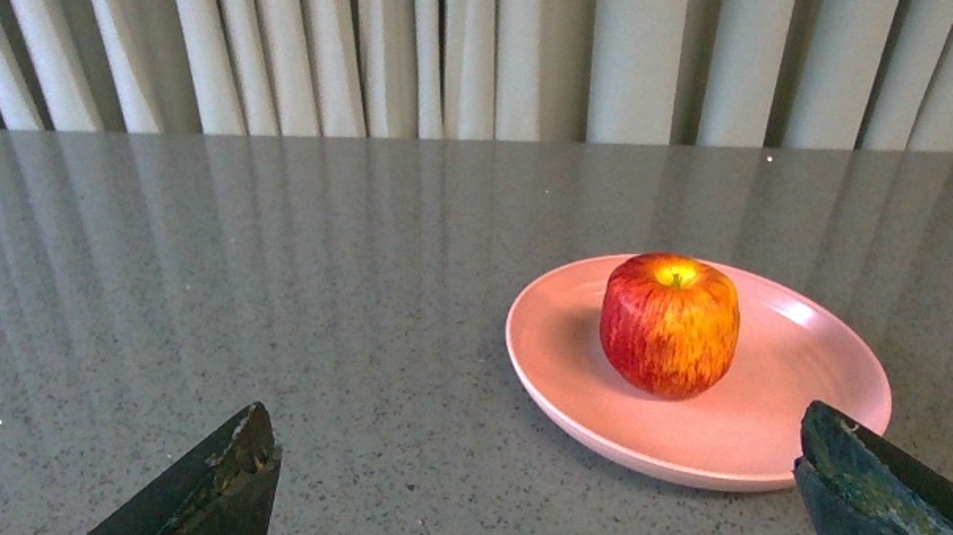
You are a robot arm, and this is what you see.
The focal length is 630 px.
**With x increasing rightward, is the step dx from the image centre to the plate at [754, 420] positive?**
Yes

**Compared with panning right, does panning the camera left carry more or less chance of the plate at [754, 420] blocking the middle of the view?**
Less

**To centre the apple, which direction would be counterproductive to pan, left or right?**
Left

**Is the apple closer to the image's right edge than to its left edge?**
Yes

